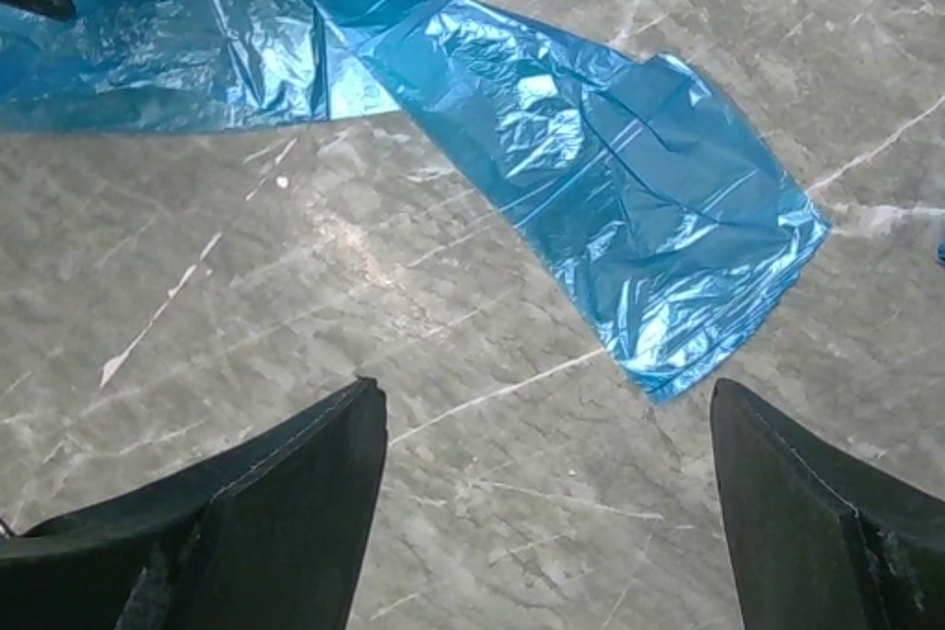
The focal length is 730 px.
**Question:** Estimate the left/right move needed to align the gripper with the blue trash bag @ (221, 23). Reply in plain English.
**Answer:** 17cm left or so.

**Question:** What's the depth of the blue trash bag @ (221, 23) in this frame? Reply in plain English.
**Answer:** Approximately 35cm.

